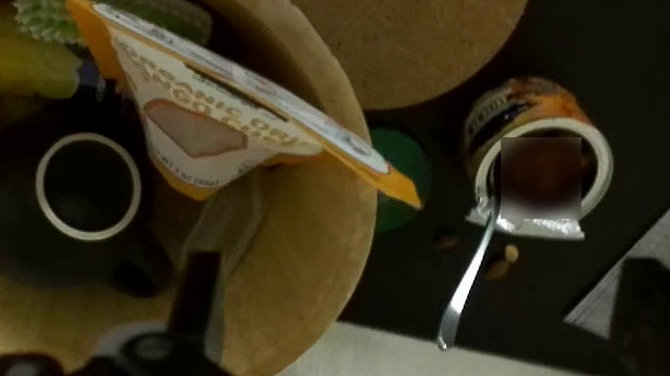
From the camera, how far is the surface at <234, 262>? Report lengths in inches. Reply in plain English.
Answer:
Its depth is about 18.0 inches.
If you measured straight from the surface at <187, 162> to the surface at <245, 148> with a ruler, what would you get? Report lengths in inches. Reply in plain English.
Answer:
Close to 1.5 inches.
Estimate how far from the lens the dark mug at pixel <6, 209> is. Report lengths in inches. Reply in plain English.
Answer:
Roughly 15.1 inches.
